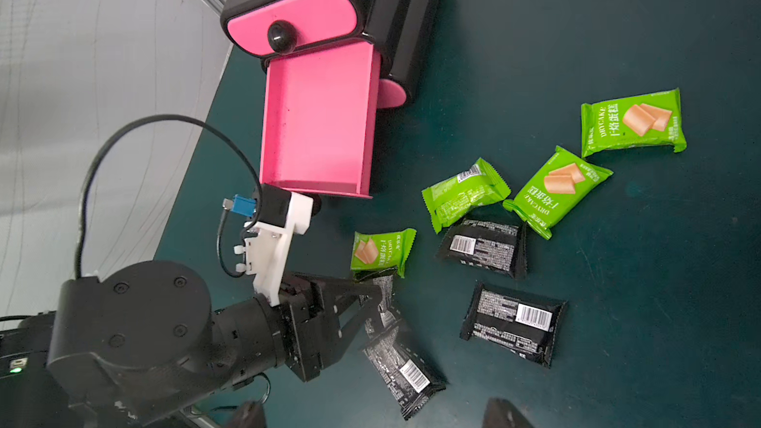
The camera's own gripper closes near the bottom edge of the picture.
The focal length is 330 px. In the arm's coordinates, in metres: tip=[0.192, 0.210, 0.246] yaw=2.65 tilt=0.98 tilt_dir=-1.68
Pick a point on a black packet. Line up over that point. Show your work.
Black packet: at (511, 318)
Spot straight below the gripper: (503, 404)
Error right in the picture ≈ 0.019 m
Error up in the picture ≈ 0.066 m
Picture right, in the arm's axes = (cos(yaw), sin(yaw)) = (cos(2.65), sin(2.65)) = (-0.882, 0.472)
Picture up, in the arm's axes = (-sin(yaw), cos(yaw)) = (-0.472, -0.882)
Move = error right × picture right + error up × picture up = 0.019 × (-0.882, 0.472) + 0.066 × (-0.472, -0.882) = (-0.048, -0.049) m
Target = tip + move = (0.192, 0.210) + (-0.048, -0.049) = (0.144, 0.161) m
Distance to move = √((-0.048)² + (-0.049)²) = 0.069 m
Already lined up (within 0.02 m)? 0.069 ≥ 0.02, so no
